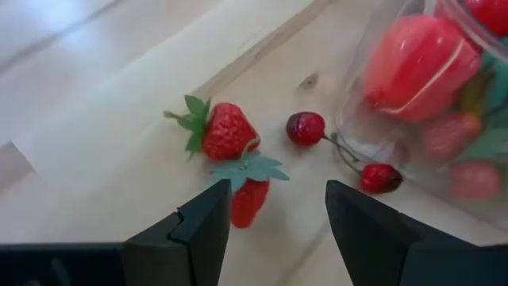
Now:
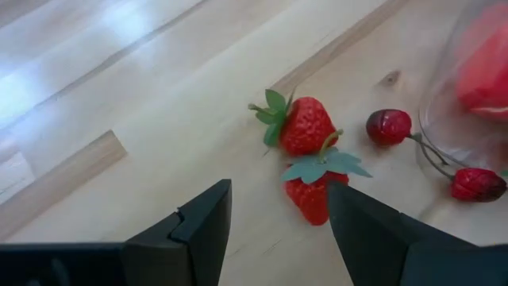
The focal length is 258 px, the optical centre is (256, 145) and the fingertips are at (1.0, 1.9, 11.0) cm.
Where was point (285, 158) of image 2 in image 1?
[208, 163]
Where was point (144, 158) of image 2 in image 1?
[55, 170]
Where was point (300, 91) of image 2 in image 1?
[225, 94]
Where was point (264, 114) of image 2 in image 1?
[183, 121]
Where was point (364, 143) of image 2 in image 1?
[286, 143]
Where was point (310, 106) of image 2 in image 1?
[226, 112]
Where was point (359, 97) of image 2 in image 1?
[280, 100]
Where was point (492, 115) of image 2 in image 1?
[391, 115]
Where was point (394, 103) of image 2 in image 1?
[313, 105]
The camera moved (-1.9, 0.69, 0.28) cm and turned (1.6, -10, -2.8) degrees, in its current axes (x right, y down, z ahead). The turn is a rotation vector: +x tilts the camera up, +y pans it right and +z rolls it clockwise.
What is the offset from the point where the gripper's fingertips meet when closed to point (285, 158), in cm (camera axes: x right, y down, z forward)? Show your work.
In image 1: (208, 163)
Lens distortion: small
Corrected for the turn = (208, 163) rotated by (-1.6, 10, 2.8) degrees = (253, 169)
Parallax in x = 253 − 285 = -32 px
Pixels from centre = 253 − 256 = -3 px
Depth = (focal length × move right − pixels from centre × move ahead) / parallax = (258 × (-1.9) − (-3) × 0.28) / (-32) = (-490.2 − (-0.84)) / (-32) = -489.36 / (-32) = 15.3 cm
Right of the camera = (x − centre x) × depth / focal length = (285 − 256) × 15.3 / 258 = 1.7 cm
Down from the camera = (y − centre y) × depth / focal length = (158 − 145) × 15.3 / 258 = 0.8 cm
From the fingertips = (right, down, depth) − fingertips = (1.7, 0.8, 15.3) − (1.0, 1.9, 11.0) = (0.7, -1.1, 4.3) cm
Between the fingers? no
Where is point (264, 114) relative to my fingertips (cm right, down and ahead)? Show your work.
In image 1: (183, 121)
Lens distortion: small
Corrected for the turn = (183, 121) rotated by (-1.6, 10, 2.8) degrees = (231, 127)
Parallax in x = 231 − 264 = -33 px
Pixels from centre = 231 − 256 = -25 px
Depth = (focal length × move right − pixels from centre × move ahead) / parallax = (258 × (-1.9) − (-25) × 0.28) / (-33) = (-490.2 − (-7)) / (-33) = -483.2 / (-33) = 14.6 cm
Right of the camera = (x − centre x) × depth / focal length = (264 − 256) × 14.6 / 258 = 0.5 cm
Down from the camera = (y − centre y) × depth / focal length = (114 − 145) × 14.6 / 258 = -1.8 cm
From the fingertips = (right, down, depth) − fingertips = (0.5, -1.8, 14.6) − (1.0, 1.9, 11.0) = (-0.5, -3.7, 3.6) cm
Between the fingers? no
